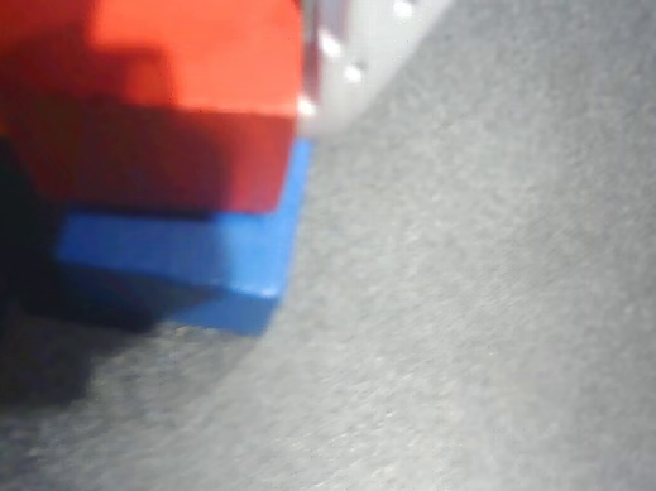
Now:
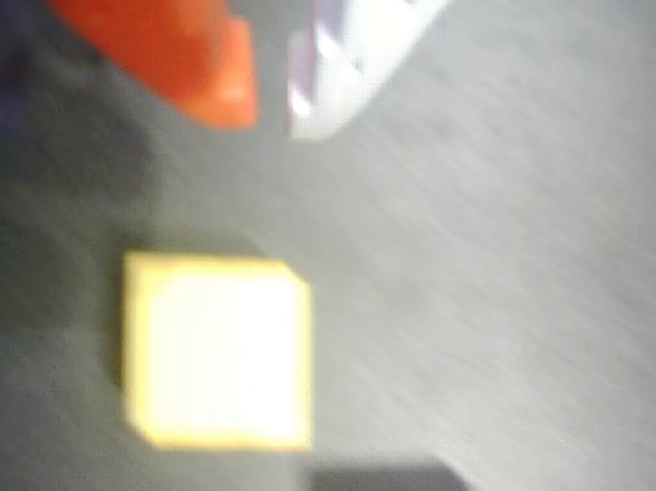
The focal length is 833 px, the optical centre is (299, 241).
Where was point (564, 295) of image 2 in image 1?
[421, 251]
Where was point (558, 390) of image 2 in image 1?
[410, 417]
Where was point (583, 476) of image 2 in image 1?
out of view
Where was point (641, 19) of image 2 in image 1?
out of view
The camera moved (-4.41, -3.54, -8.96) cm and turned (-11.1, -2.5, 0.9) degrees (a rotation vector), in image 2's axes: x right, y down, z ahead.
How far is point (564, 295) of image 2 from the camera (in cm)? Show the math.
Same point in image 1: (421, 251)
Lens distortion: small
Without the rotation = (421, 251) rotated by (11.1, 2.5, -0.9) degrees = (460, 85)
Disparity in y = 85 - 295 = -210 px
Pixels from centre = 85 - 241 = -156 px
Depth = (focal length * move down - pixels from centre * move ahead) / disparity = (833 * (-3.54) - (-156) * (-8.96)) / (-210) = (-2948.82 - 1397.76) / (-210) = -4346.58 / (-210) = 20.7 cm
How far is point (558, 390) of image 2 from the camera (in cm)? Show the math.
Same point in image 1: (410, 417)
Lens distortion: small
Without the rotation = (410, 417) rotated by (11.1, 2.5, -0.9) degrees = (446, 252)
Disparity in y = 252 - 390 = -138 px
Pixels from centre = 252 - 241 = 11 px
Depth = (focal length * move down - pixels from centre * move ahead) / disparity = (833 * (-3.54) - 11 * (-8.96)) / (-138) = (-2948.82 - (-98.56)) / (-138) = -2850.26 / (-138) = 20.7 cm
